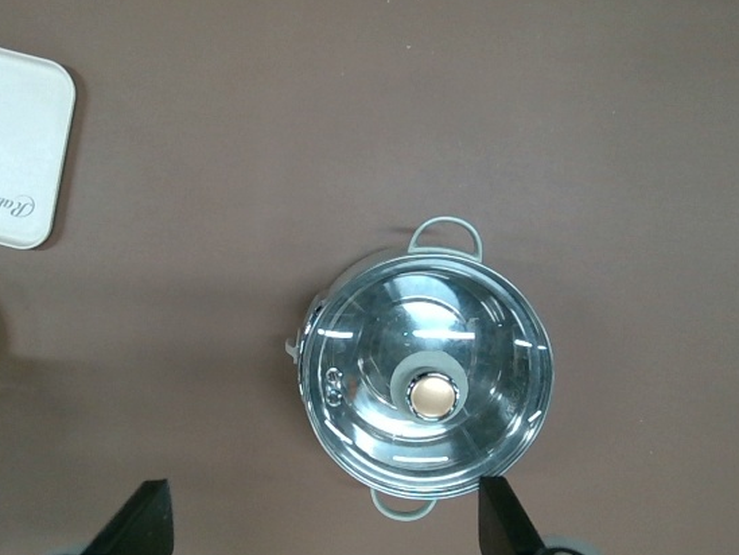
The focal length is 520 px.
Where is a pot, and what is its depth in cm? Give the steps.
Position in the image: (420, 354)
Edges: (318, 436), (530, 306)
Apparent span = √((530 - 318)² + (436 - 306)²) = 249 px
True span ≈ 24.0 cm
Depth = focal length × true span / apparent span = 520 × 24.0 / 249 = 50.1 cm
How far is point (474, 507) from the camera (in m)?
0.65
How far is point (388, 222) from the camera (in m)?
0.62
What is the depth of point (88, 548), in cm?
11.3
